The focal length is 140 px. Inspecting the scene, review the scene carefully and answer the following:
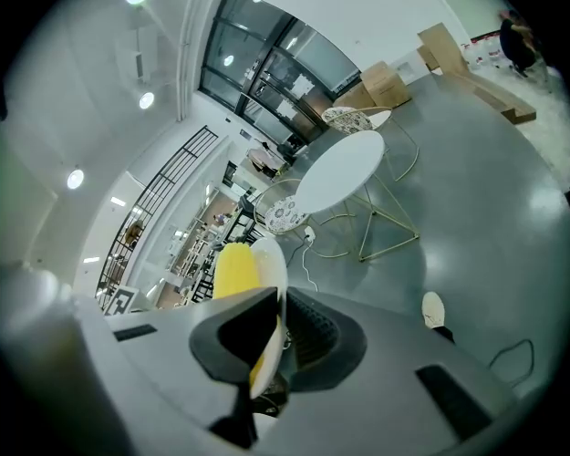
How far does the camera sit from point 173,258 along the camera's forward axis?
3.82 m

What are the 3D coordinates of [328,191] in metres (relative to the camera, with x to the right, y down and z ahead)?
(0.169, -0.139, 0.510)

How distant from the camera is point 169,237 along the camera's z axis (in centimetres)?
386.5

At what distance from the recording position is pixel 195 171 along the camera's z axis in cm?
411.0

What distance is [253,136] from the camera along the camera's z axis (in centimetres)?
409.9

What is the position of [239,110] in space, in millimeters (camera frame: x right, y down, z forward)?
(-1573, -4024, 3743)

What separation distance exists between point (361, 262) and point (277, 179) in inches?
176.06

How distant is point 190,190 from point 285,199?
4.43 m

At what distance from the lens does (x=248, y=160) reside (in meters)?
5.06

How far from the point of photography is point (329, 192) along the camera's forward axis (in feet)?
1.64

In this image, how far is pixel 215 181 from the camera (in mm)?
5456

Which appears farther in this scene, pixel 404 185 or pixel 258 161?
pixel 258 161

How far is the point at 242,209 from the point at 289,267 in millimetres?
1239

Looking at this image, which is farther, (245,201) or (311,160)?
(311,160)

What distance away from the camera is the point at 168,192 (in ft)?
12.11

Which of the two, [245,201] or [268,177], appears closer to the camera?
[245,201]

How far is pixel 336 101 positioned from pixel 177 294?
7.25m
